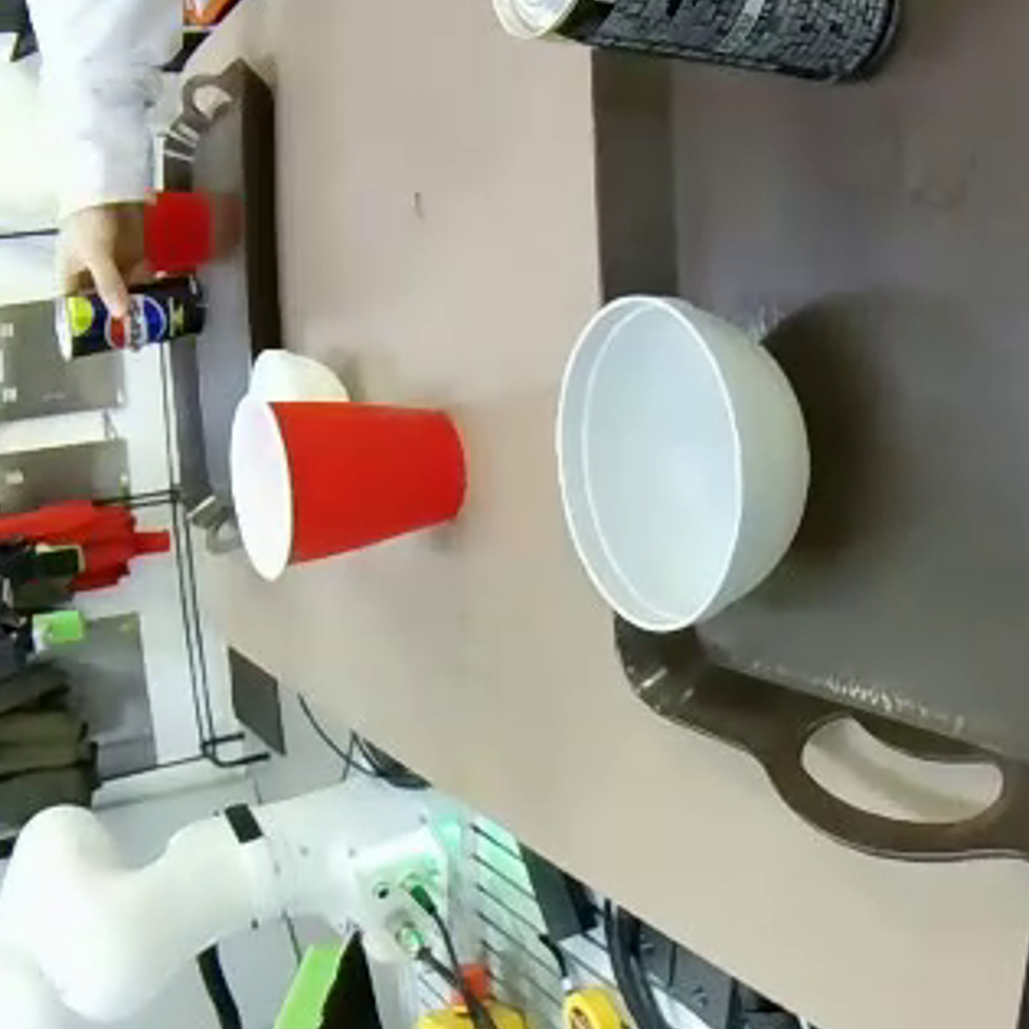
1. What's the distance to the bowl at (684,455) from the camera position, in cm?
About 44.0 centimetres
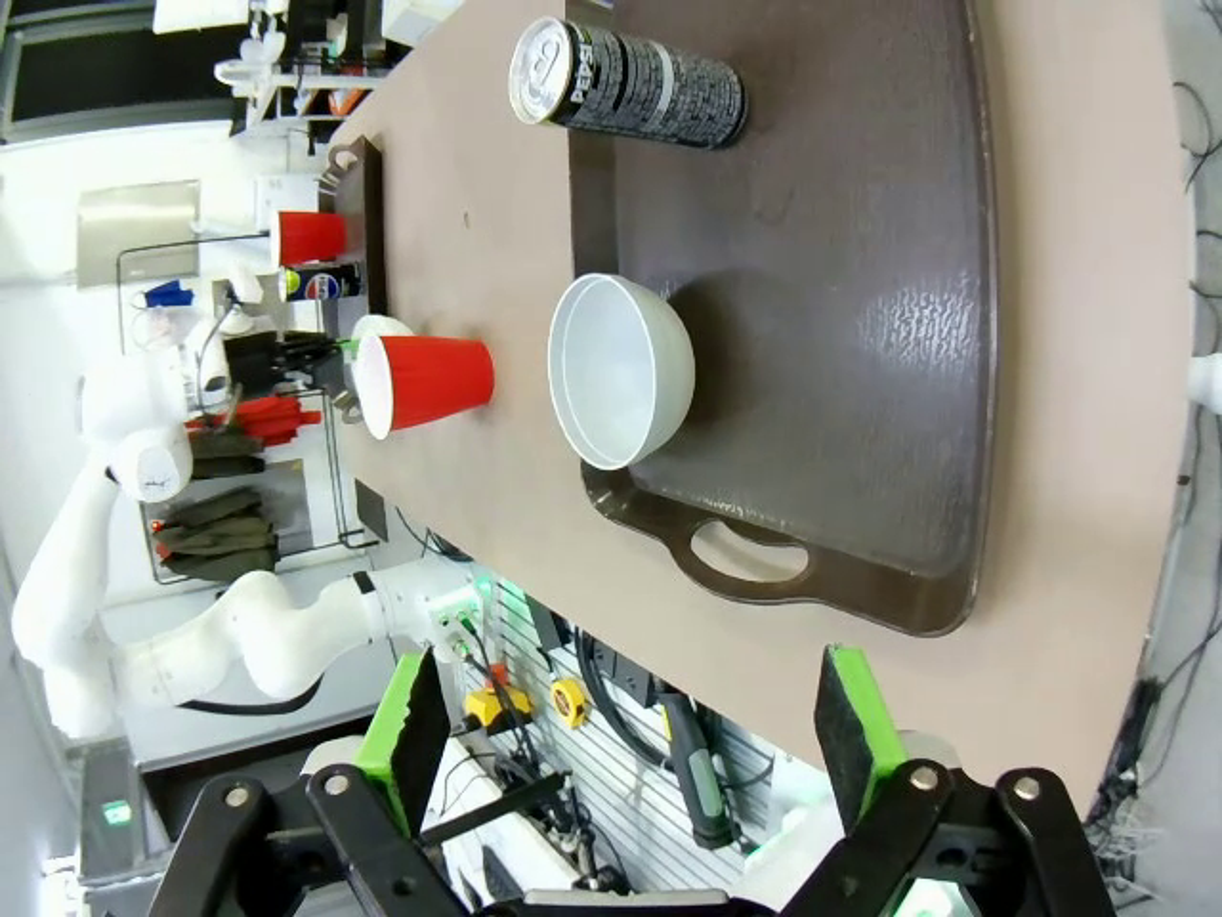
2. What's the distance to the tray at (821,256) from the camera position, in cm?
About 31.6 centimetres
